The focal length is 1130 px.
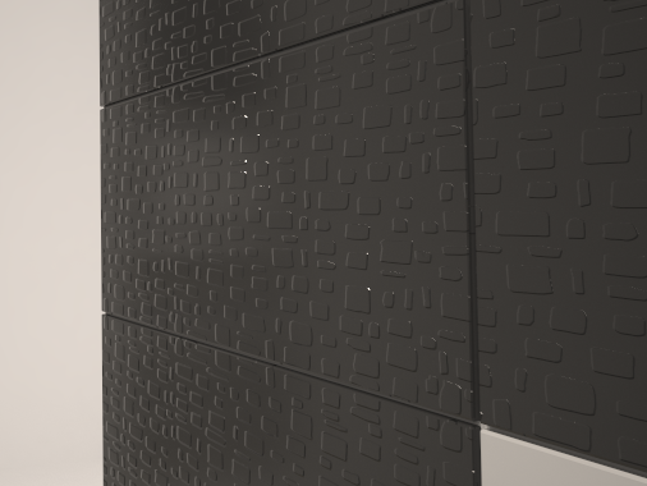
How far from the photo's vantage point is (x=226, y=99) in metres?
1.11

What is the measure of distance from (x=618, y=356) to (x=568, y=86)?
0.15 metres

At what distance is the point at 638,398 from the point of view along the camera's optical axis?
2.01 feet

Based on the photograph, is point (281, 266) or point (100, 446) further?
point (100, 446)

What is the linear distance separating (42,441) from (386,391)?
16.8 feet

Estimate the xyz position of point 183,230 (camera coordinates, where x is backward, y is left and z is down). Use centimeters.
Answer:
(-124, 15, -1)

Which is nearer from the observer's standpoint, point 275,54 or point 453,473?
point 453,473

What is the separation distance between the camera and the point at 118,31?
145 cm

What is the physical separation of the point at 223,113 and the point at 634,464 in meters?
0.62

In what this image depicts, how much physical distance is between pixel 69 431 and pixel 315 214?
199 inches

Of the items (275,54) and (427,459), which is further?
(275,54)

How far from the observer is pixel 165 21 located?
1277 millimetres

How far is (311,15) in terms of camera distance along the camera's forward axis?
941mm

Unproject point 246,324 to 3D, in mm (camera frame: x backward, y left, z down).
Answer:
(-1086, 74, 77)

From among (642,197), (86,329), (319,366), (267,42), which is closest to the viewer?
(642,197)

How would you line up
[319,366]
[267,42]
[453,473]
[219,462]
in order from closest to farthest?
[453,473], [319,366], [267,42], [219,462]

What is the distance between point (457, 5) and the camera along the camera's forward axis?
0.75m

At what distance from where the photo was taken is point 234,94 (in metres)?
1.10

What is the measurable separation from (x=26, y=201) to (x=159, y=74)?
4.50 meters

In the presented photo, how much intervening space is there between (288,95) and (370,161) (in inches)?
6.2

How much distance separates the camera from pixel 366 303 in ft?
2.86

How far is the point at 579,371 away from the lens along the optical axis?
65cm

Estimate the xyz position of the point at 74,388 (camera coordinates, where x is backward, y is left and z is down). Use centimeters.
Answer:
(-575, 126, 73)
